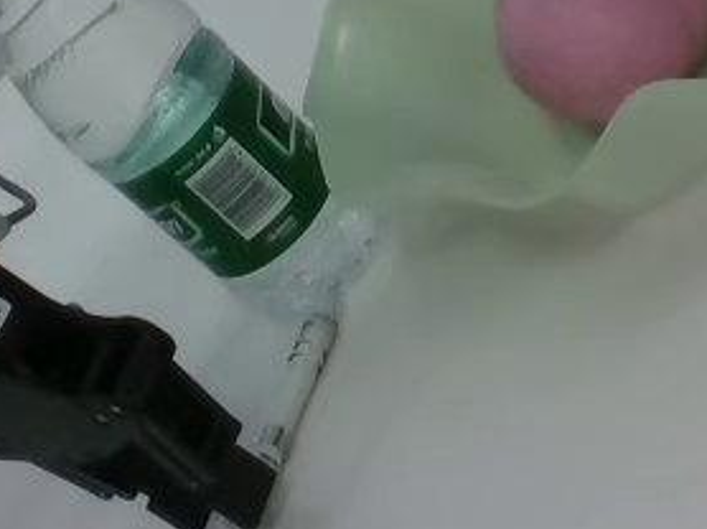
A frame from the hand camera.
### What's the depth of the point at (459, 502) in this frame in centimetres?
42.0 cm

### What's the depth of the point at (637, 179) in this frame in centimetres?
41.2 cm

### What's the depth of the point at (525, 85) in this frame in centimetres?
46.1 cm

### What's the depth of the point at (324, 67) in this frame in centimetres?
51.3 cm

